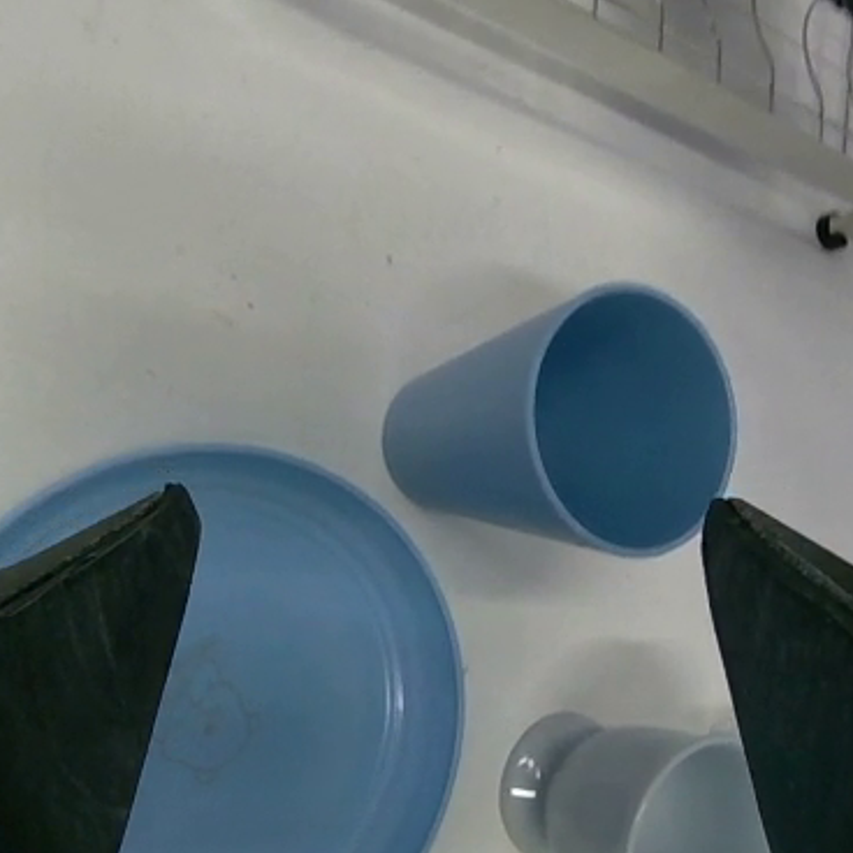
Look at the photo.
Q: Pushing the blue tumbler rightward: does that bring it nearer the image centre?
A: no
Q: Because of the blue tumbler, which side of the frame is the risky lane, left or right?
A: right
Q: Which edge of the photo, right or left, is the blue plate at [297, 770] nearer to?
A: left
